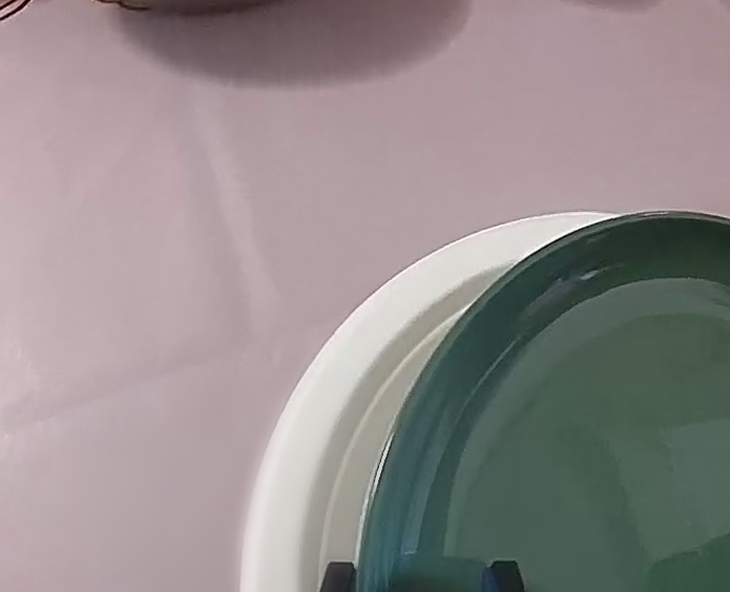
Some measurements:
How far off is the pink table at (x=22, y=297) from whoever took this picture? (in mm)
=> 179 mm, roughly.
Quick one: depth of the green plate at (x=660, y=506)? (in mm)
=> 129 mm or so.
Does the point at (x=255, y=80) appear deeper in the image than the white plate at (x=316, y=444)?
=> yep
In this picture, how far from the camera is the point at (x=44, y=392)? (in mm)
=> Around 166 mm.
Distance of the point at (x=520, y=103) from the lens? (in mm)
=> The camera is 238 mm from the point at (x=520, y=103).
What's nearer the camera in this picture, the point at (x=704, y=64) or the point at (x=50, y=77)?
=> The closer one is the point at (x=50, y=77).
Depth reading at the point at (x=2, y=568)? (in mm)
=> The camera is 142 mm from the point at (x=2, y=568).
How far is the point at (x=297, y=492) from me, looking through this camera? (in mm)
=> Roughly 141 mm from the viewpoint.
